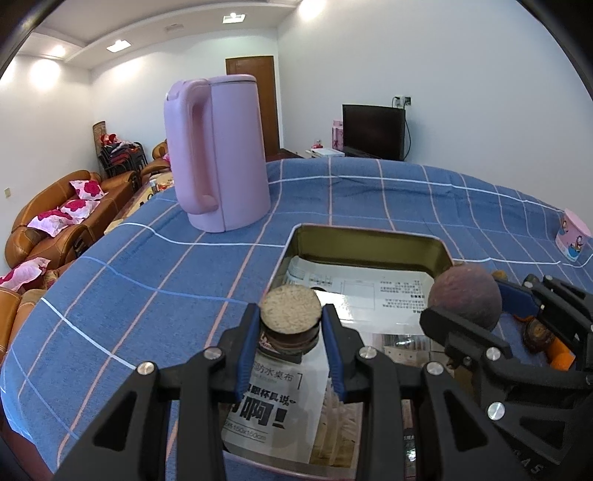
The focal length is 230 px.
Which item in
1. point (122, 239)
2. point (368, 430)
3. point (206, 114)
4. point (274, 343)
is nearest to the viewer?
point (368, 430)

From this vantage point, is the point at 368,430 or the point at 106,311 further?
the point at 106,311

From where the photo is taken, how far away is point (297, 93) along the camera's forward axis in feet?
9.358

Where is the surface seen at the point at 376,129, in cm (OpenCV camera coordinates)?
(67.6, -96.5, 148.8)

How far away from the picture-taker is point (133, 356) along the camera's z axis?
0.144 meters

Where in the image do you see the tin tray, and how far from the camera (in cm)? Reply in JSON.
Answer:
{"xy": [371, 237], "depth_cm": 20.8}

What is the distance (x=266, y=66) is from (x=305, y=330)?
4.582 m

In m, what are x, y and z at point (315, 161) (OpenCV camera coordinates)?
(0.046, -0.165, 0.385)

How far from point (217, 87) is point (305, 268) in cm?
23.4

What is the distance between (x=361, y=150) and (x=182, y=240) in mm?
1881

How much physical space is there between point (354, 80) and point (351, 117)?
0.477 meters

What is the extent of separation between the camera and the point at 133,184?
2422 mm

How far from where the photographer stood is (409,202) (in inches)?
13.04

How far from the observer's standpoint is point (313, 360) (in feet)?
0.489

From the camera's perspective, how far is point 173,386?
0.062 m

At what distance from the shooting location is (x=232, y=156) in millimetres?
262

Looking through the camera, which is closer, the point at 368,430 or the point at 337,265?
the point at 368,430

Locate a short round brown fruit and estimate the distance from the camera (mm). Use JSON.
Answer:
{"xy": [290, 319], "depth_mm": 111}

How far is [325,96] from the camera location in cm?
223.0
